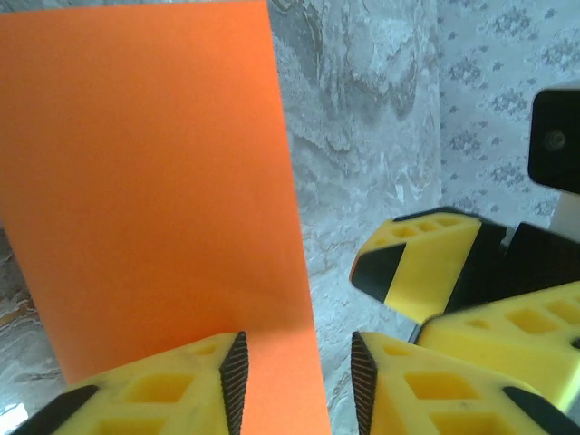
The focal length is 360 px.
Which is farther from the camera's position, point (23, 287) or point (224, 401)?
point (23, 287)

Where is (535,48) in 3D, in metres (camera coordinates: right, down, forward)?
(0.358, -0.252, 0.522)

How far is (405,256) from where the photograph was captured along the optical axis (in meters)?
0.150

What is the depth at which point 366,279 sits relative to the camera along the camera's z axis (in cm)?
14.8

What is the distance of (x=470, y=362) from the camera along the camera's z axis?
0.096m

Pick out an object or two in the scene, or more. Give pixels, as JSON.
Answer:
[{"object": "paper", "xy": [155, 181]}]

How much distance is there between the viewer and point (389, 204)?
37.8 centimetres

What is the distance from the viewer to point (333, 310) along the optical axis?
27.8cm

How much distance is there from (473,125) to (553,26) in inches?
6.45

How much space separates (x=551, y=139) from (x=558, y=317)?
0.280 ft

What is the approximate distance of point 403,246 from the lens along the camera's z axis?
14.8 centimetres

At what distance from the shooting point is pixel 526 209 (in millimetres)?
585

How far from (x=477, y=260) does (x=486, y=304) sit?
6.2cm

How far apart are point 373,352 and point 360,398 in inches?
0.51

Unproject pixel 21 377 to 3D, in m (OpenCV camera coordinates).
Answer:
(-0.081, 0.047, 0.104)

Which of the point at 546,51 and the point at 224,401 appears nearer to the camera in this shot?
the point at 224,401

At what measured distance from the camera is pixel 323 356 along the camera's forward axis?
26.4cm

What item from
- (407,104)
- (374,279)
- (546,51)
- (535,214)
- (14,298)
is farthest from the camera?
(535,214)
